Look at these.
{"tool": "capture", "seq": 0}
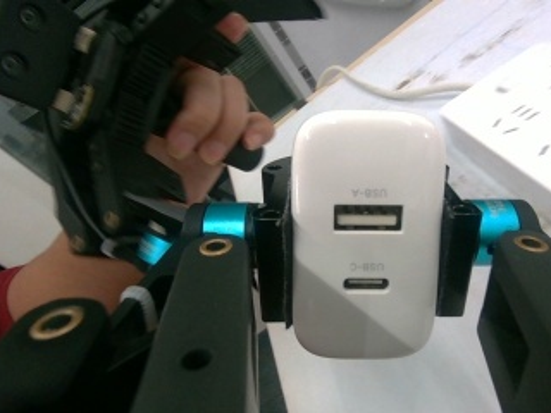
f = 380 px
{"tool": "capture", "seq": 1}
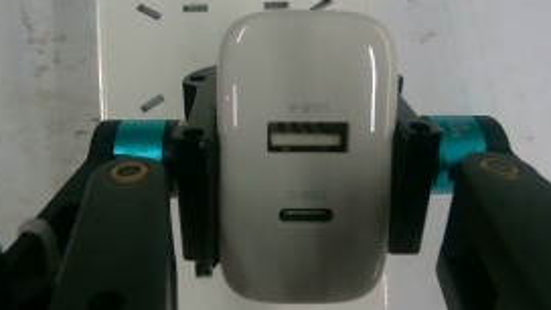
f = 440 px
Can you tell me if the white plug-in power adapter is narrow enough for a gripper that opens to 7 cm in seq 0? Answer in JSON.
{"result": true}

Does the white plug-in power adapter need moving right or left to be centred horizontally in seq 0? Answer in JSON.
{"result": "left"}

